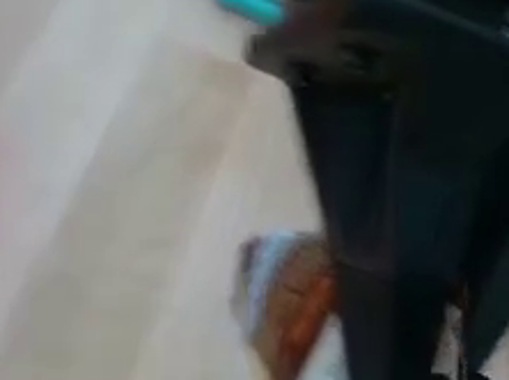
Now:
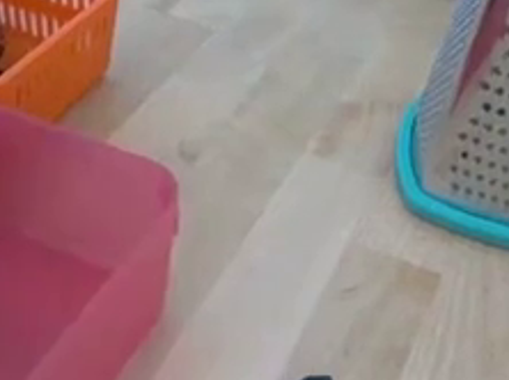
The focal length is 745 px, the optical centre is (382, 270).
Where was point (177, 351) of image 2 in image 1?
out of view
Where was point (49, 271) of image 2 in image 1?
out of view
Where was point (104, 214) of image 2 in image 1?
out of view
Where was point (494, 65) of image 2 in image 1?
out of view
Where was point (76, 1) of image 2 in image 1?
out of view
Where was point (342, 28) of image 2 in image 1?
out of view
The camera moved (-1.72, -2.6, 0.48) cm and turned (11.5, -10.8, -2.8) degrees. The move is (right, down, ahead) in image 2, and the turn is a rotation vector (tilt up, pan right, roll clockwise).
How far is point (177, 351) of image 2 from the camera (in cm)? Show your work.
Match in image 1: out of view, so can't triangulate
Depth ≈ 31.1 cm
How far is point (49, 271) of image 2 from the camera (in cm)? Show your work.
Match in image 1: out of view, so can't triangulate
Depth ≈ 32.6 cm
